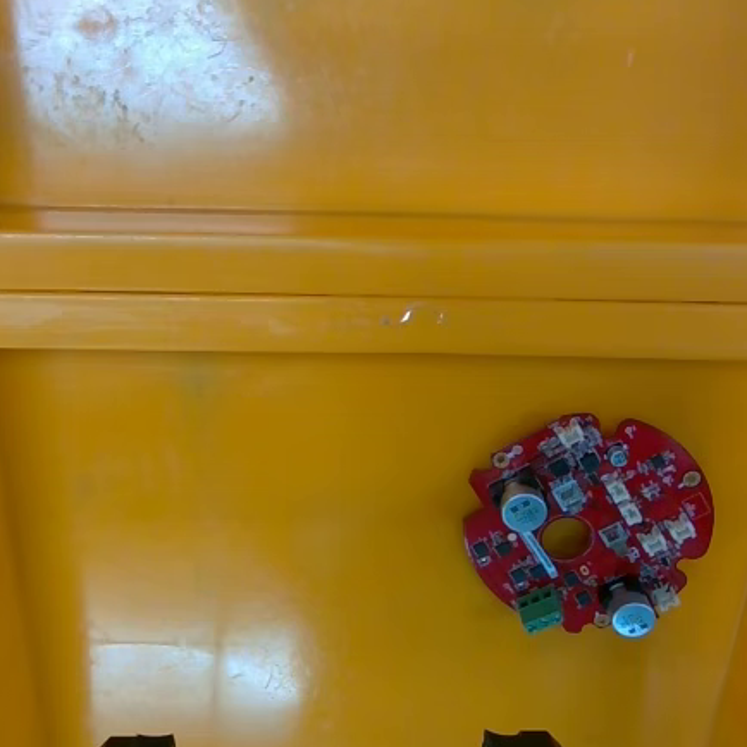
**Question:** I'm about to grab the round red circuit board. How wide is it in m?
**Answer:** 0.092 m

